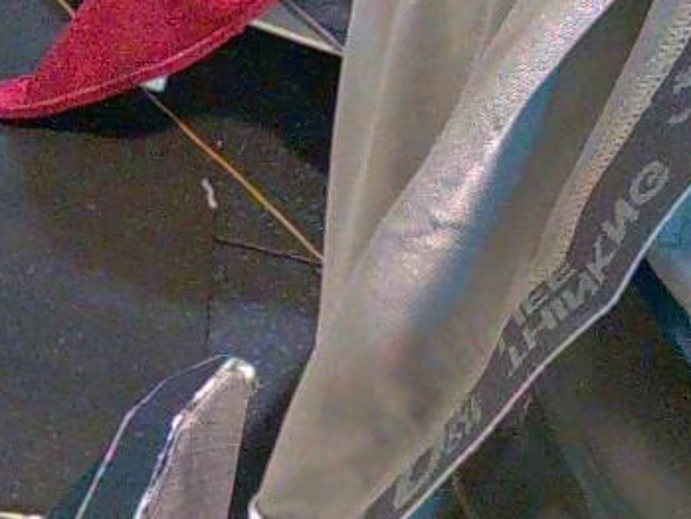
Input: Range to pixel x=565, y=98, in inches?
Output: 5.8 in
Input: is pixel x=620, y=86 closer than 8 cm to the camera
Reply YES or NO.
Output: NO
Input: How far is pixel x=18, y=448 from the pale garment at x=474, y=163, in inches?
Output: 33.2 in
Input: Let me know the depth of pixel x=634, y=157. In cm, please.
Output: 12.7 cm
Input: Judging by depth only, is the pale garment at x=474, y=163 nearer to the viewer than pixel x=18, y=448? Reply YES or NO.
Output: YES
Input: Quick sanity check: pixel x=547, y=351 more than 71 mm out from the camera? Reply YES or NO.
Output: YES
